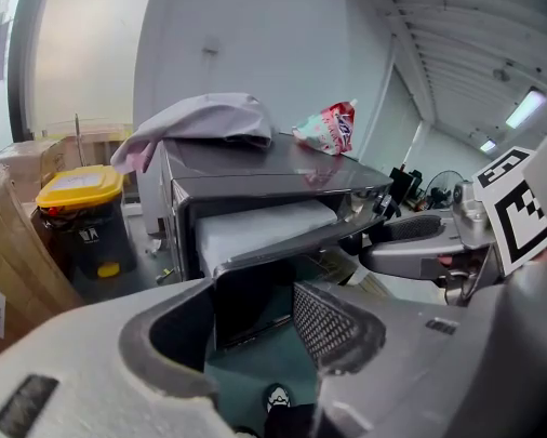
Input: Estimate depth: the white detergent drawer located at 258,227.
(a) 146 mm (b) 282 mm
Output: (a)
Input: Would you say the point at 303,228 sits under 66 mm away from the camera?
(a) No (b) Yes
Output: (a)
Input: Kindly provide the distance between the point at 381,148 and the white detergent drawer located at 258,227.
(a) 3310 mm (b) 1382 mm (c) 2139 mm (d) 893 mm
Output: (a)
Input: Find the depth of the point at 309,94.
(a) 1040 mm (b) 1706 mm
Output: (a)
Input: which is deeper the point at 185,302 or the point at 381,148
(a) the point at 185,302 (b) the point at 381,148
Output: (b)
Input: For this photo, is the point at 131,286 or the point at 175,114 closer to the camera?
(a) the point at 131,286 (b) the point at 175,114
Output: (b)
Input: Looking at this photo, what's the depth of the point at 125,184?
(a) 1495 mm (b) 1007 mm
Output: (b)
